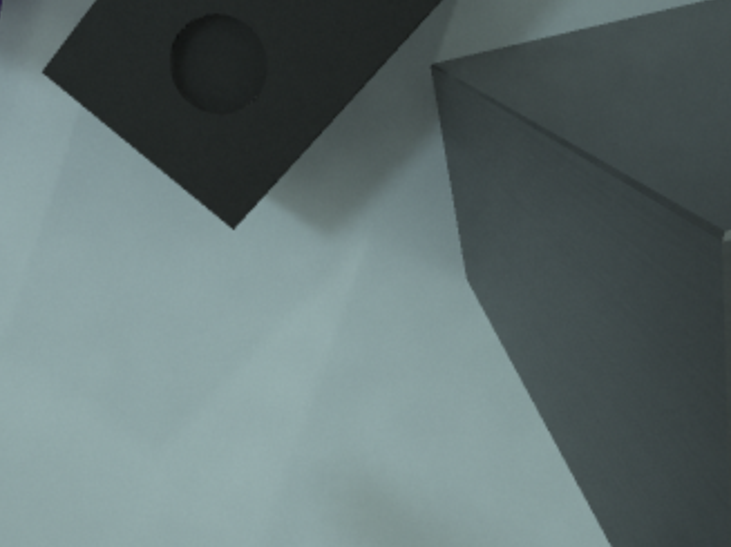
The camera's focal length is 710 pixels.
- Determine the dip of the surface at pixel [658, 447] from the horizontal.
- 90°
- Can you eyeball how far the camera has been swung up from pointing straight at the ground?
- 22°
